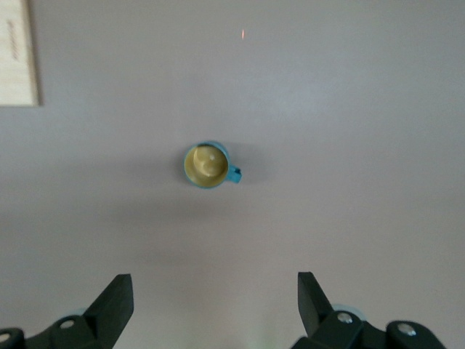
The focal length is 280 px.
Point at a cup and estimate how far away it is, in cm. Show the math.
Location: (208, 167)
Opposite edges: (206, 141), (215, 186)
Size in pixels = sqrt((215 - 206)^2 + (186 - 141)^2) = 46 px
Actual size: about 9.0 cm
Depth = focal length * actual size / size in pixels = 280 * 9.0 / 46 = 54.8 cm
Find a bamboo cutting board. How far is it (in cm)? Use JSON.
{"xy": [18, 85], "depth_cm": 55.3}
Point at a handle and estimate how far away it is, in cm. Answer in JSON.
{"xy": [235, 174], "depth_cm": 55.3}
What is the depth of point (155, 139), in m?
0.580
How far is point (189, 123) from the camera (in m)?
0.571
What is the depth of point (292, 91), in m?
0.552
